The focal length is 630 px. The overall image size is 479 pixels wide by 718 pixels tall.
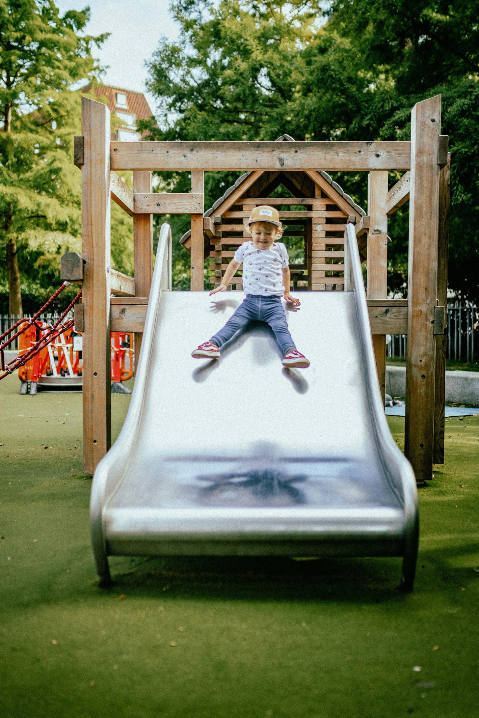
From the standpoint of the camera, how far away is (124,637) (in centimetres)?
240

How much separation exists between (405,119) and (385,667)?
44.0 feet

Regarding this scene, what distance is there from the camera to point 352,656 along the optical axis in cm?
227

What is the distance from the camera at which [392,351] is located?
18.0 m

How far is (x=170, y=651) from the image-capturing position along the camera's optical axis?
2293 millimetres

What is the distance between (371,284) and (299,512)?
4.03m

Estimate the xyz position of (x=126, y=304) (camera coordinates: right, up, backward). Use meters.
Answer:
(-0.90, 0.43, -4.99)

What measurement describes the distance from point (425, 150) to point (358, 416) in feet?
7.31

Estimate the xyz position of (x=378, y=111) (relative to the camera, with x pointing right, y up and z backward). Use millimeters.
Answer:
(3182, 5667, -14288)

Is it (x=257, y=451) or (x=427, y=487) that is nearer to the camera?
(x=257, y=451)

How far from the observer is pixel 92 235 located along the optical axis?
4.78 m

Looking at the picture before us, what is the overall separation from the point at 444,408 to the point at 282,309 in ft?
6.15

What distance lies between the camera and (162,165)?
509 cm

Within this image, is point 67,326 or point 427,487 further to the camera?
point 67,326

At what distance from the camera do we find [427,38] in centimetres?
1454

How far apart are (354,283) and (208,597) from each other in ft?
9.50

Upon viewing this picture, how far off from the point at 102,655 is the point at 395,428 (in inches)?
239

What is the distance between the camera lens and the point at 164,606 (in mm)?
2690

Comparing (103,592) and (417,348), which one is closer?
(103,592)

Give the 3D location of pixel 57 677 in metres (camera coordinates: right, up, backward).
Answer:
(-0.61, -1.06, -2.12)

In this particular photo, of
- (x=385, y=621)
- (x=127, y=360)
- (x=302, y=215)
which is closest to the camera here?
(x=385, y=621)

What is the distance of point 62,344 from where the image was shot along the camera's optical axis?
12.7 m

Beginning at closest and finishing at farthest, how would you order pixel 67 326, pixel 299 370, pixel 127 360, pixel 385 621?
pixel 385 621 < pixel 299 370 < pixel 67 326 < pixel 127 360
